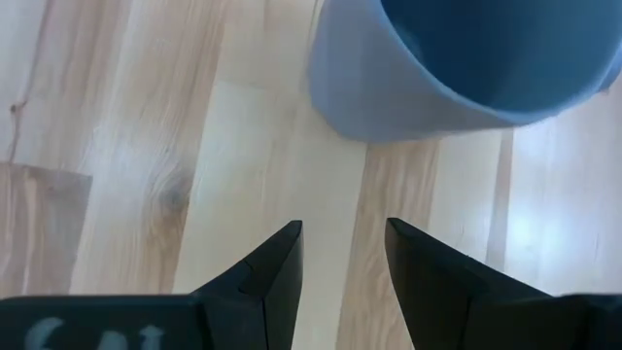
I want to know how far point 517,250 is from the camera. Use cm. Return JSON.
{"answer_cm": 20.1}

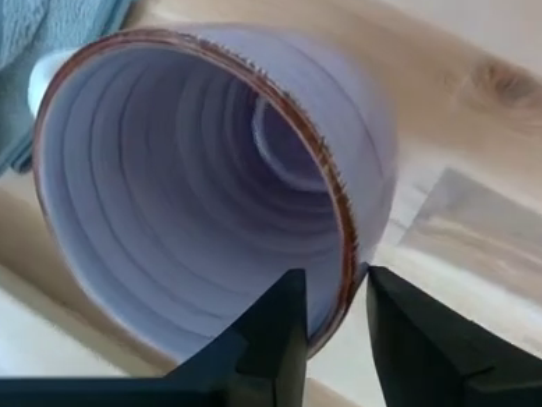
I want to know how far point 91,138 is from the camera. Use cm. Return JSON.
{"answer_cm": 12.2}

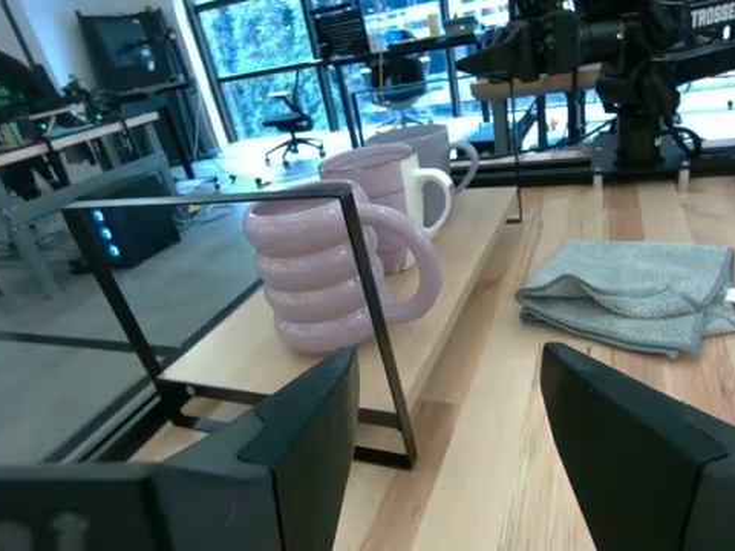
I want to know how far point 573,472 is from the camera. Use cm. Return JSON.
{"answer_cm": 8.8}

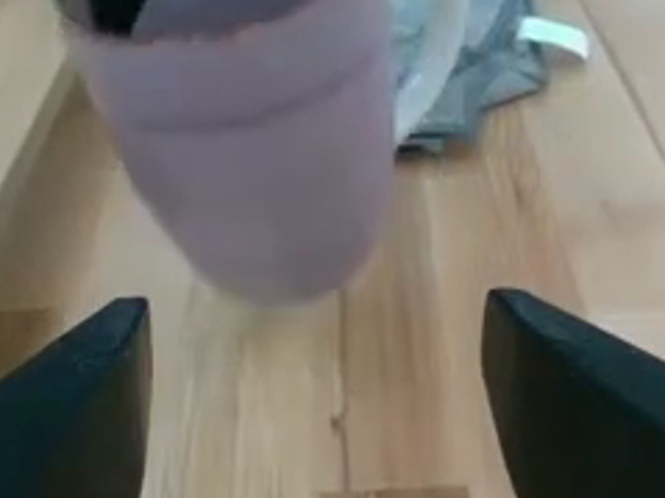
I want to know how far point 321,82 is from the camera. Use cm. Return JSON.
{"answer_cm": 21.7}

